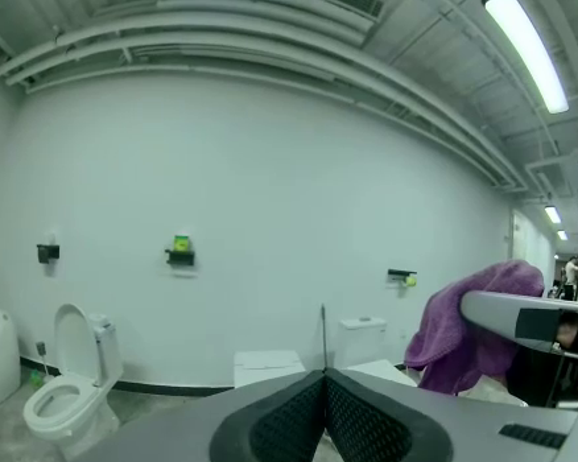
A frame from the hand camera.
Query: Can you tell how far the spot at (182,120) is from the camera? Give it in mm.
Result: Roughly 1389 millimeters.
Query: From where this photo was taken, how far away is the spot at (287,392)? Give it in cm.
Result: Roughly 7.1 centimeters.
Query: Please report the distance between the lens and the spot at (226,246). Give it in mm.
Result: Roughly 1383 millimeters.
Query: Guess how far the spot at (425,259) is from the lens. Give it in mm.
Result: Roughly 1756 millimeters.
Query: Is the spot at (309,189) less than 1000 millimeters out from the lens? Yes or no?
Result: No.
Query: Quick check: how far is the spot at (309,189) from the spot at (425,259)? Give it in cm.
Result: Roughly 137.9 centimeters.
